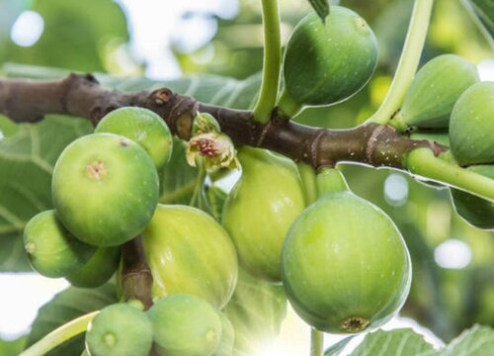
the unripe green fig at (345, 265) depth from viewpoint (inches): 17.3
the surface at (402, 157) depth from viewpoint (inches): 18.8
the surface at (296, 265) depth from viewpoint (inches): 17.8
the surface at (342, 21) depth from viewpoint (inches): 19.5
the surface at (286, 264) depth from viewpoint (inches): 18.0
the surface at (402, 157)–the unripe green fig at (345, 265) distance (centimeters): 5.5
